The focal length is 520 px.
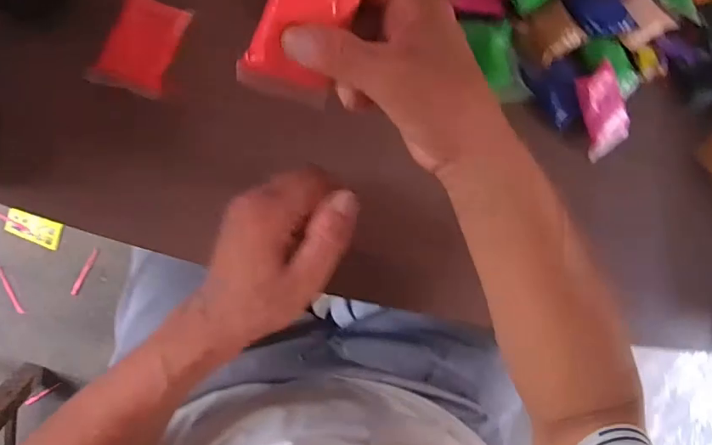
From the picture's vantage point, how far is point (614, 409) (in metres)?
0.32

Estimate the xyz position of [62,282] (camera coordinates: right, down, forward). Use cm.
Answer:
(-56.9, 13.0, 90.1)

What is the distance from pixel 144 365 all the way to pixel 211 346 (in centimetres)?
4.9

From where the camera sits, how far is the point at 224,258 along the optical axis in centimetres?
31.0

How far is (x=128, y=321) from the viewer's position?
45.1cm

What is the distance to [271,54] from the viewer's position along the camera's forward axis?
246 millimetres

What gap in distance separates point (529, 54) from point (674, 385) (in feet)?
1.84

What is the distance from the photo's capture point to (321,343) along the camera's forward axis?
47.0cm

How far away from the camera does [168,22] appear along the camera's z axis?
1.058ft

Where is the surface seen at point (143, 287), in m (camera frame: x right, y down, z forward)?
(-0.190, 0.062, 0.442)

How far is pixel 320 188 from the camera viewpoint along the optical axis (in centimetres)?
30.6

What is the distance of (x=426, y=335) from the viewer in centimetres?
52.5

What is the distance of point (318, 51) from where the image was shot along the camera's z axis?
0.24 m

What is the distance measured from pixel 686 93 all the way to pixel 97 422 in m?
0.57

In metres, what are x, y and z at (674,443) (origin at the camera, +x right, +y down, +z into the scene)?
(0.483, 0.346, 0.630)
